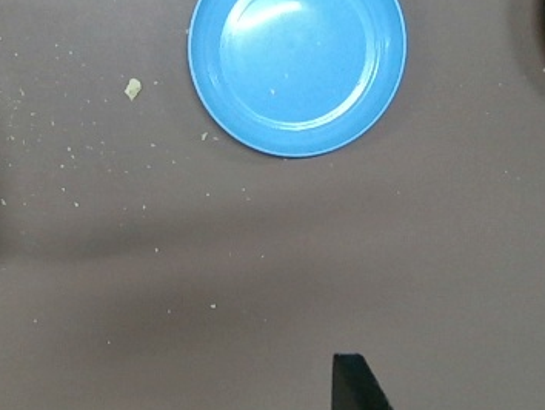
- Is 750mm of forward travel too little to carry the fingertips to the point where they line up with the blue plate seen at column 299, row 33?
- No.
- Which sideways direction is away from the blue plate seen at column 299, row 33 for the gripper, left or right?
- Left.
